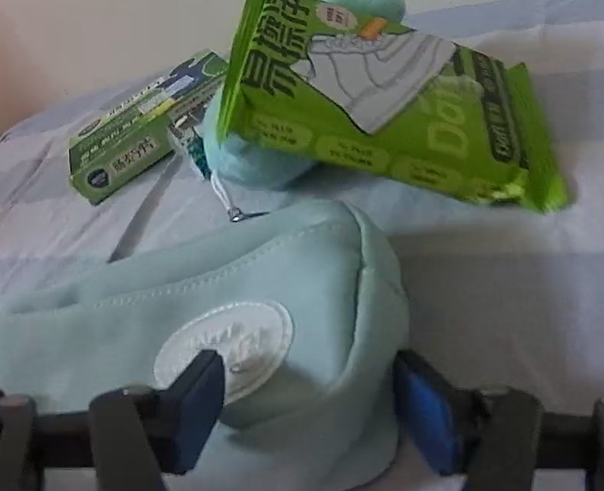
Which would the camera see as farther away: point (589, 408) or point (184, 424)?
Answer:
Point (589, 408)
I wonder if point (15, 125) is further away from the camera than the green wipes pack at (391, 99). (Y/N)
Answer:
Y
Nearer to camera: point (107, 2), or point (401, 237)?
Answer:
Point (401, 237)
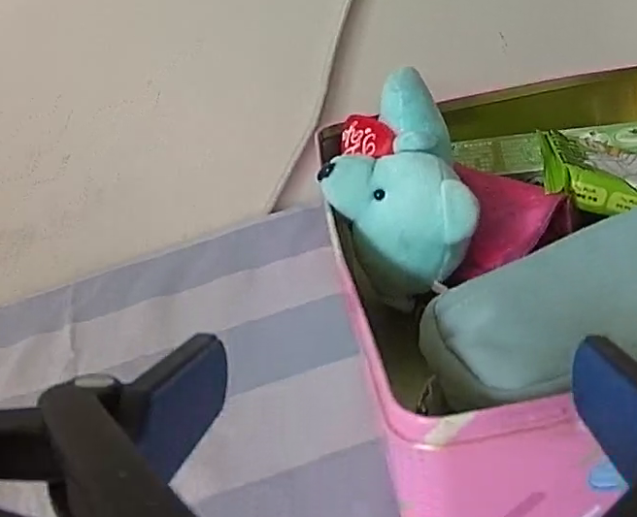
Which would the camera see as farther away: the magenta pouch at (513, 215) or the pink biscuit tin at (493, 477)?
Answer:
The magenta pouch
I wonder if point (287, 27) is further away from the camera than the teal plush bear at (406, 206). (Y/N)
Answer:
Y
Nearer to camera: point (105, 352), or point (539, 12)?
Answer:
Point (105, 352)
